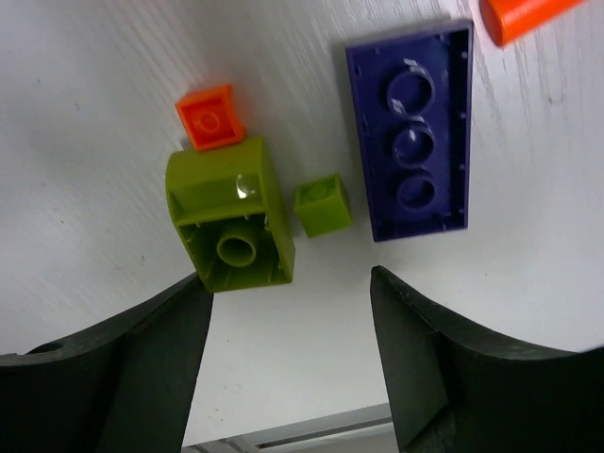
To bring the small square lime-green brick at (322, 205) toward the larger lime-green curved brick at (229, 217), should the gripper drag it leftward in the image?
Answer:
Yes.
A horizontal scan of the image sees the larger lime-green curved brick at (229, 217) before the small square lime-green brick at (322, 205). At which edge, left or right, does the scan finish?
Answer:
Right.
To get the small square orange brick at (209, 117) more centred, should the arm rotate the camera a bit right?
Answer:
No.
Which side of the image is free of the dark purple-blue flat plate at (411, 132), left or right?
Answer:
Left.
